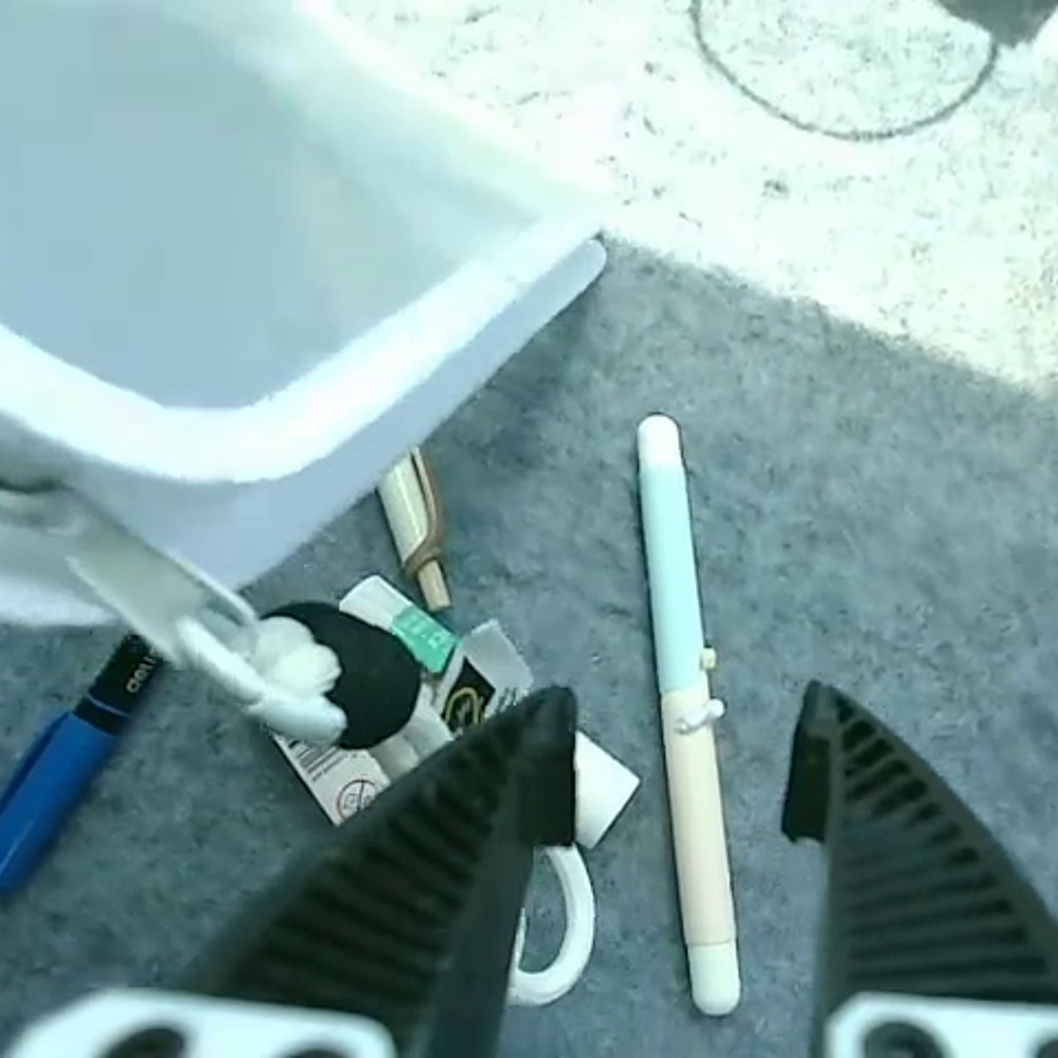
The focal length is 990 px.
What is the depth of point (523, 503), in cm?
26.0
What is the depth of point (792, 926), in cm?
23.5
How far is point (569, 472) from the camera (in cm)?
26.3
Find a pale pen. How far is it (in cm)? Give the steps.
Location: (677, 638)
Edge pixels: (662, 414), (721, 1015)
Apparent span = sqrt((721 - 662)^2 + (1015 - 414)^2) = 604 px
Real span ≈ 14.5 cm
Distance = focal length * real span / apparent span = 990 * 14.5 / 604 = 23.8 cm
